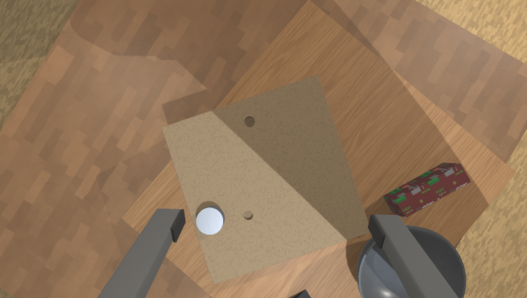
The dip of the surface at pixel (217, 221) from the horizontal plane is 0°.
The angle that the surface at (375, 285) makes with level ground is 40°.
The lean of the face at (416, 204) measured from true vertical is 90°.
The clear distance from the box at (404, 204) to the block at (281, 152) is 55 millimeters.
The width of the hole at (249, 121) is 14 millimeters.
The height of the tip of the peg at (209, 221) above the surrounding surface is 12 millimeters.
